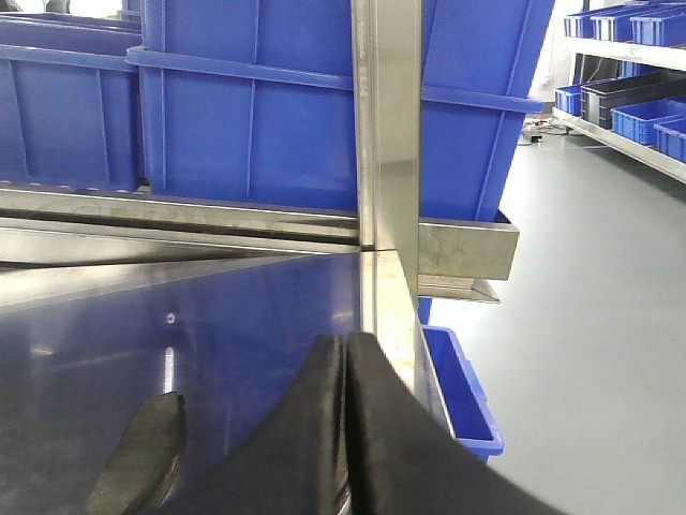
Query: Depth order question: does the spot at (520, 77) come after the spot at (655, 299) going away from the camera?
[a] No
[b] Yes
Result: [a] No
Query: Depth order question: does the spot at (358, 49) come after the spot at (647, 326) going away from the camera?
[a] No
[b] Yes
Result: [a] No
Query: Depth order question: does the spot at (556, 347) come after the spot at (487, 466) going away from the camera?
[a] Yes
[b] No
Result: [a] Yes
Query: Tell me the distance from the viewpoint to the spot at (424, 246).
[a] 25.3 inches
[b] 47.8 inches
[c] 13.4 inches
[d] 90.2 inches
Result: [a] 25.3 inches
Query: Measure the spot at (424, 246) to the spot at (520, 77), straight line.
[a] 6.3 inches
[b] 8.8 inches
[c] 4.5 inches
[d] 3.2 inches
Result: [b] 8.8 inches
